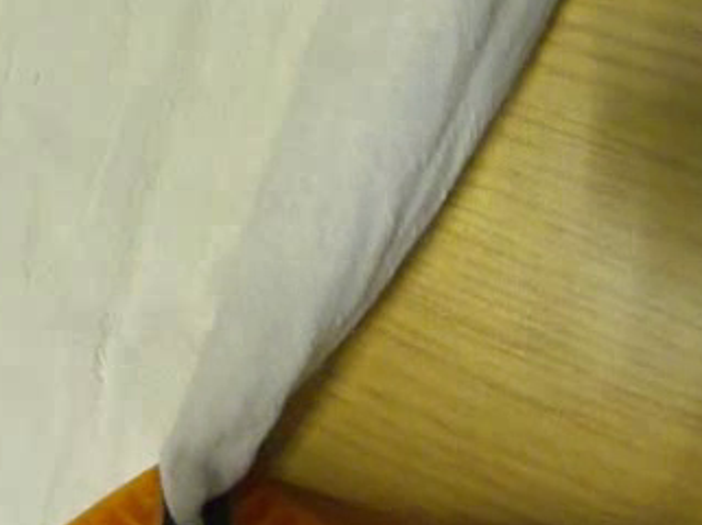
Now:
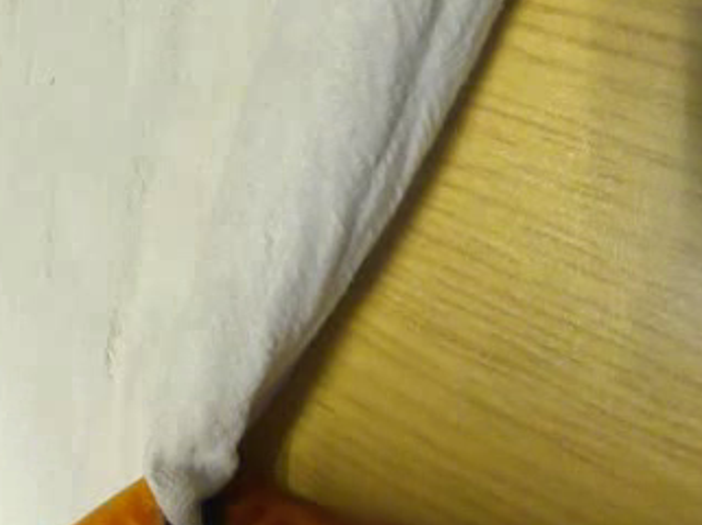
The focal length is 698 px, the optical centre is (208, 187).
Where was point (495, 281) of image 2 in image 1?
[517, 273]
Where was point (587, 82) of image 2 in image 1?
[607, 93]
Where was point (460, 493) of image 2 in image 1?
[466, 477]
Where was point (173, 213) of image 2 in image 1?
[168, 212]
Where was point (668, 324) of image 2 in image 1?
[665, 310]
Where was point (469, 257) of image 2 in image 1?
[492, 251]
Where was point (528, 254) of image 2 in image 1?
[536, 250]
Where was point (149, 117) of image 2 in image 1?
[144, 116]
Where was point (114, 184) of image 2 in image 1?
[100, 183]
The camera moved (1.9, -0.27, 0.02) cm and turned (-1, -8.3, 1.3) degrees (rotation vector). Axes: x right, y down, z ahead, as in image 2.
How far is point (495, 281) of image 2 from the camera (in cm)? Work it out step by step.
Match in image 1: (517, 273)
Lens distortion: too large to triangulate
Estimated depth ≈ 9.1 cm
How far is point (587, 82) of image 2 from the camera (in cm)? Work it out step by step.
Match in image 1: (607, 93)
Lens distortion: too large to triangulate
Estimated depth ≈ 7.9 cm
